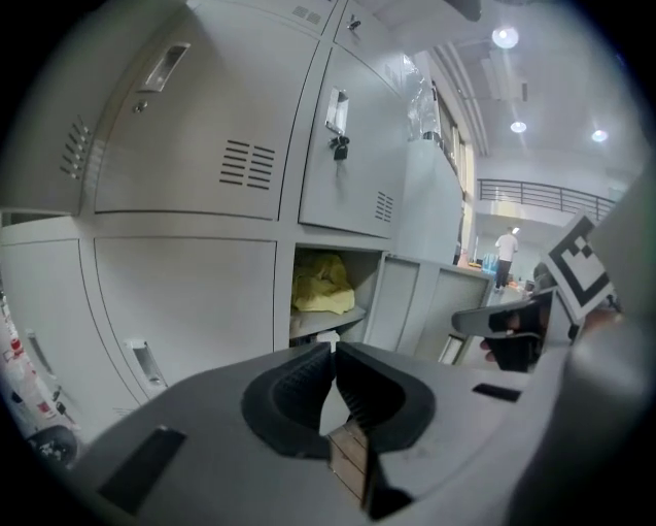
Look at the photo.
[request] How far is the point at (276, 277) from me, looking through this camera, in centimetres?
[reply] around 23.4 centimetres
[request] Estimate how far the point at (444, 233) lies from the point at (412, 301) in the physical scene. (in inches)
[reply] around 13.3 inches
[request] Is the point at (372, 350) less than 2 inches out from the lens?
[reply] no
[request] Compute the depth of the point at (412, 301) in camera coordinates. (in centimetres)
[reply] around 33.4 centimetres
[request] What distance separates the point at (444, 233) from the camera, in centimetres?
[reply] around 48.4 centimetres
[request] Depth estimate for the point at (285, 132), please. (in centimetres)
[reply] around 18.8 centimetres
